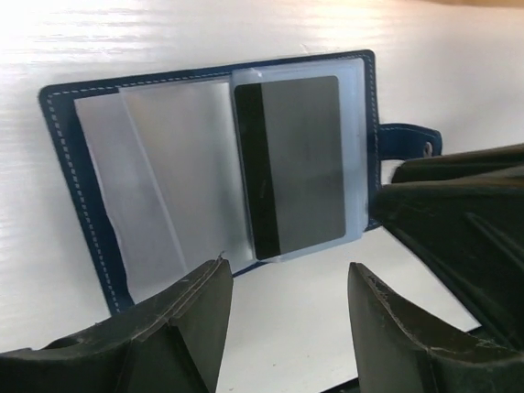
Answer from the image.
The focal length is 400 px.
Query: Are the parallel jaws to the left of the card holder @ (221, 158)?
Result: Nope.
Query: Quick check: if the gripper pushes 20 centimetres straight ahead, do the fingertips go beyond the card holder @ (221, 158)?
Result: Yep.
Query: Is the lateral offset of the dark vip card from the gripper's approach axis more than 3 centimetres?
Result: Nope.
